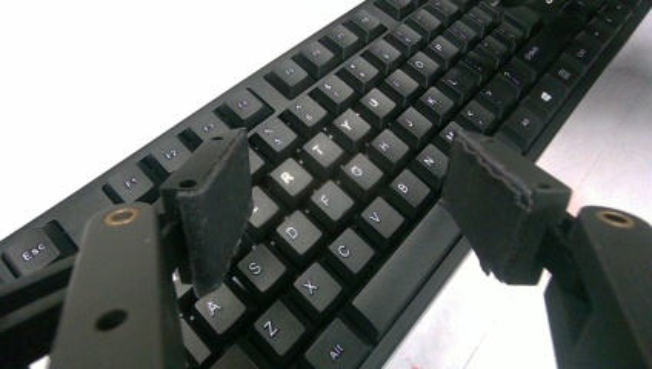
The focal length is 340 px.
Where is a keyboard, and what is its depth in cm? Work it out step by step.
Position in the image: (506, 94)
Opposite edges: (271, 63), (430, 301)
Size in the image = sqrt((430 - 271)**2 + (301 - 63)**2) = 286 px
Physical size ~ 13.0 cm
Depth = focal length * physical size / size in the image = 340 * 13.0 / 286 = 15.5 cm
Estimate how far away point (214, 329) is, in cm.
11.1
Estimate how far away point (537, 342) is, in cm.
13.8
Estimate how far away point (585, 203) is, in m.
0.170
